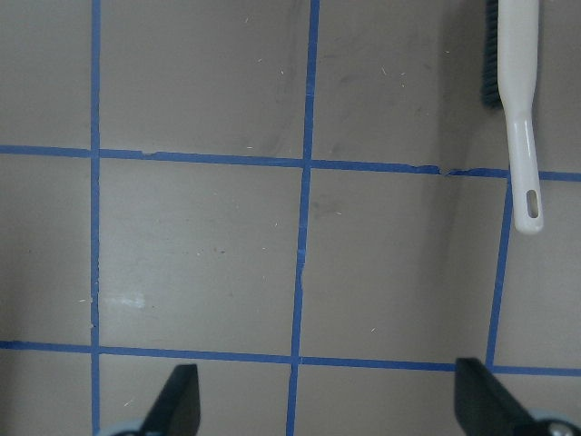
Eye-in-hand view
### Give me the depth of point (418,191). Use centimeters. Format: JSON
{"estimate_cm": 48.8}

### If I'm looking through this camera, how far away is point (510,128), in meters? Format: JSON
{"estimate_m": 0.423}

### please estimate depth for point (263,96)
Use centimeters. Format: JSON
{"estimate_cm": 47.4}

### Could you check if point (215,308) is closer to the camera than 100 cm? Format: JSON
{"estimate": true}

